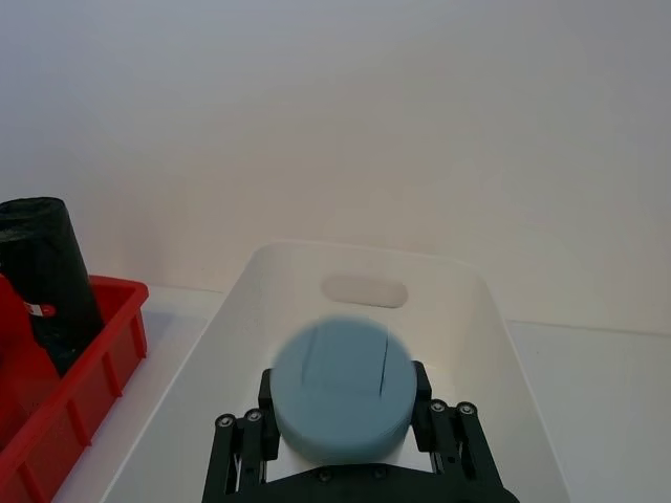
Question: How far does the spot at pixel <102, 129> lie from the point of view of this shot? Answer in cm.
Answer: 39.8 centimetres.

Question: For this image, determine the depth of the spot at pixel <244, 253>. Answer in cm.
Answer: 45.5 centimetres.

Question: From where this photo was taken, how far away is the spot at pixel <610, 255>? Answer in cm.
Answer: 41.5 centimetres.

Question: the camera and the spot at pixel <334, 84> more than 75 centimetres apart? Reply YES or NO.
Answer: NO.

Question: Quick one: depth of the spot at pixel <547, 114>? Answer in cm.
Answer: 35.6 centimetres.

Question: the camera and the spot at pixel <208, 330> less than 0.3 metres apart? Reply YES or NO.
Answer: YES.

